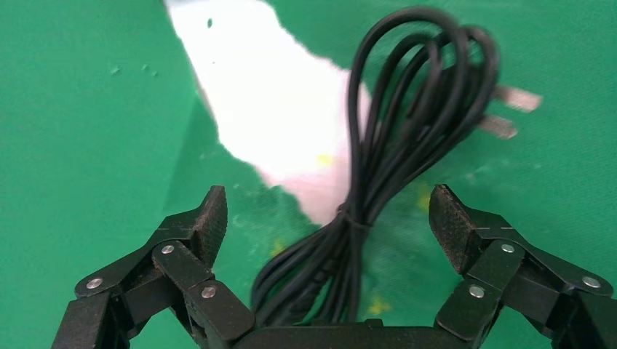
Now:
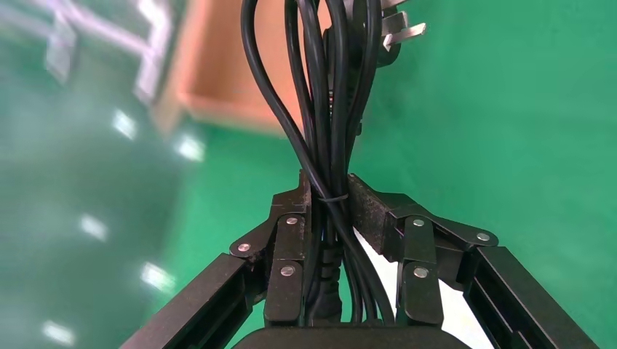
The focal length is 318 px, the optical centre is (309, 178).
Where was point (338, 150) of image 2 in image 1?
moved
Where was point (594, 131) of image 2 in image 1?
out of view
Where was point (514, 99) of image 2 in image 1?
out of view
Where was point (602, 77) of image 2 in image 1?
out of view
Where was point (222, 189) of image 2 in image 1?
out of view
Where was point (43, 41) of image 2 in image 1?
out of view
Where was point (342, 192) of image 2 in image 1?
moved
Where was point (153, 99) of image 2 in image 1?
out of view
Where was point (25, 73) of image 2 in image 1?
out of view
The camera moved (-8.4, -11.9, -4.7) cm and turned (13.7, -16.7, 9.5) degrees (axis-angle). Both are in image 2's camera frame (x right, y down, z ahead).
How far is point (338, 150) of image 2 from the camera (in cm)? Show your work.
Match in image 1: it moved, so can't triangulate
Estimated depth ≈ 13.9 cm
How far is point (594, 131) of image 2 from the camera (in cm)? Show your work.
Match in image 1: out of view, so can't triangulate
Estimated depth ≈ 21.0 cm
